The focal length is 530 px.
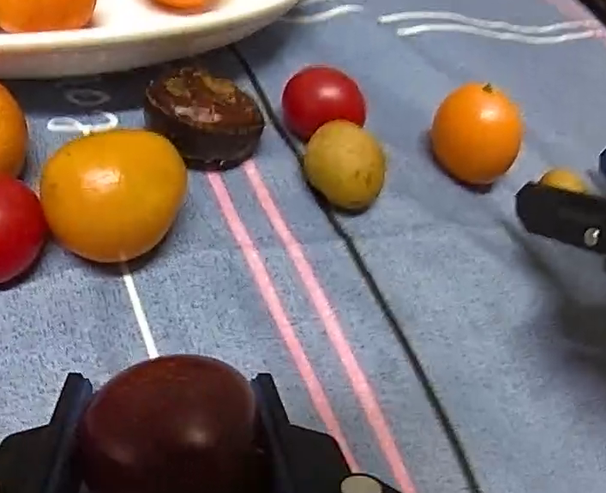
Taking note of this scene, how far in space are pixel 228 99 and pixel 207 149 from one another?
0.063 ft

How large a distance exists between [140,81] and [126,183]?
0.086 meters

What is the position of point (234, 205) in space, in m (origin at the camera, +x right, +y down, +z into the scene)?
(-0.022, -0.013, 0.171)

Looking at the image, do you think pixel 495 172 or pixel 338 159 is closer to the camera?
pixel 338 159

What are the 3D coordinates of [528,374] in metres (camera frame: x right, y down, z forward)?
(0.077, 0.040, 0.161)

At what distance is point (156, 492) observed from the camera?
8.1 centimetres

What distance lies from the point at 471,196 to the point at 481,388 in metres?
0.082

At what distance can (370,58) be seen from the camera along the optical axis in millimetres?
245

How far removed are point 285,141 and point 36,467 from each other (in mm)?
149

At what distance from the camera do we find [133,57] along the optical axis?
16.8 centimetres

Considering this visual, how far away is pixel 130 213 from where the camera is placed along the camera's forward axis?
0.130 m

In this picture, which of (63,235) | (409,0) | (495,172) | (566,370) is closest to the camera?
(63,235)

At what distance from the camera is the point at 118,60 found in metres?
0.166

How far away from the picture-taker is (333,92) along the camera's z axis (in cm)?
18.3

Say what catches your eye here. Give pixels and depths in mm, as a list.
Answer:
- dark red plum (171,444): 83 mm

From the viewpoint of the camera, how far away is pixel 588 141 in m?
0.263

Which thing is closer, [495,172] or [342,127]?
[342,127]

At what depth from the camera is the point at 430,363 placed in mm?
154
